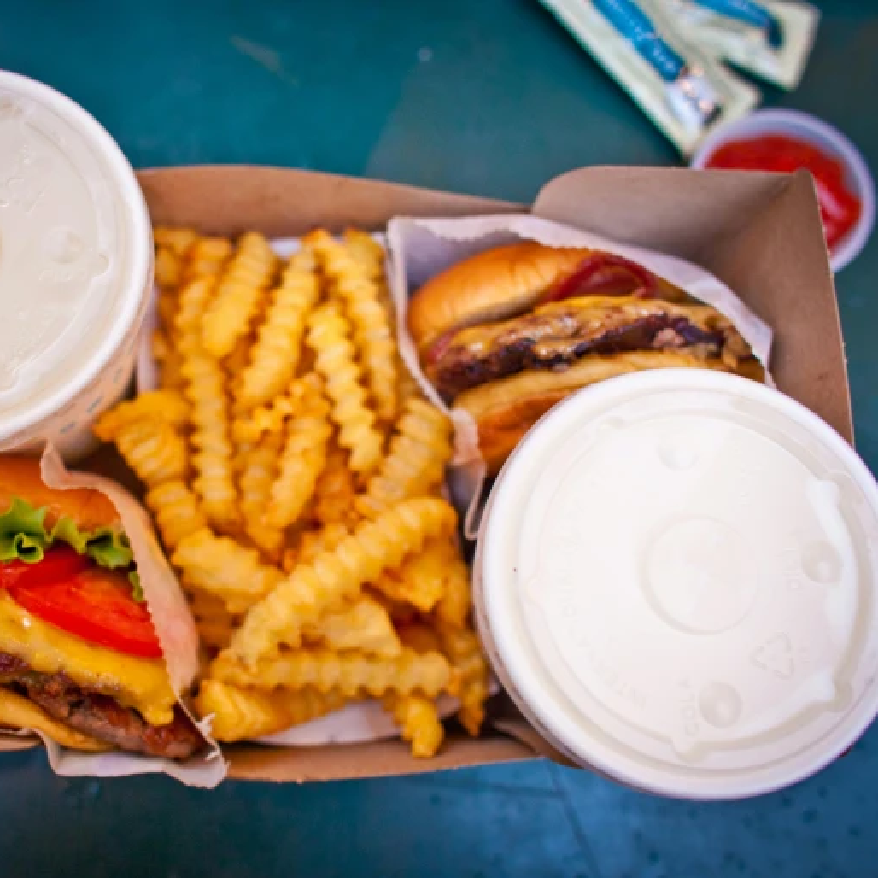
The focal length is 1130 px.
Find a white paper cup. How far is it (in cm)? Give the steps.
Location: (690, 585)
Edge pixels: (523, 441), (861, 731)
Apparent size = √((861 - 523)² + (731 - 441)²) = 445 px
True size ≈ 10.0 cm
Distance = focal length · true size / apparent size = 1130 · 10.0 / 445 = 25.4 cm
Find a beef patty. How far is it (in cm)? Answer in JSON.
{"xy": [41, 694], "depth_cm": 27.2}
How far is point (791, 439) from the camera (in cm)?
26.0
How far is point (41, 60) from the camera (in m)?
0.37
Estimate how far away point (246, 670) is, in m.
0.28
